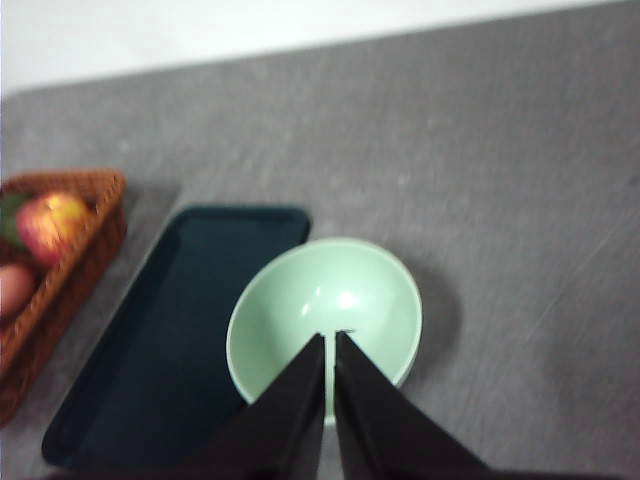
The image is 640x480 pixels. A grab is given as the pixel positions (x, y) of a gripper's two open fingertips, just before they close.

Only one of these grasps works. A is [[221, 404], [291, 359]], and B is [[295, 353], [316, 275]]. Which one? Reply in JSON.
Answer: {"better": "A", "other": "finger_hits_object"}

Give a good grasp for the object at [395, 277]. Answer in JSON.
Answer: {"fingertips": [[349, 310], [364, 238]]}

